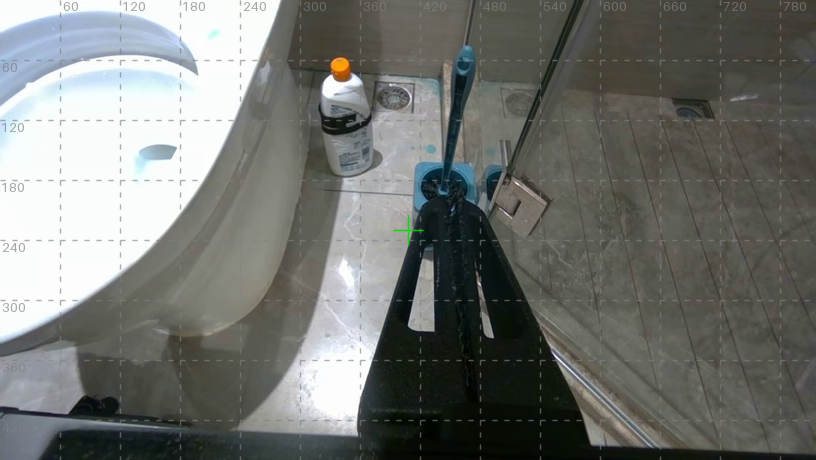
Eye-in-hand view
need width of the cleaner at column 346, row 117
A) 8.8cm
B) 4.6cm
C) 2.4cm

A

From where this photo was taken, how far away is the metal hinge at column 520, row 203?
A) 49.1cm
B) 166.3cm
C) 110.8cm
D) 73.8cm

A

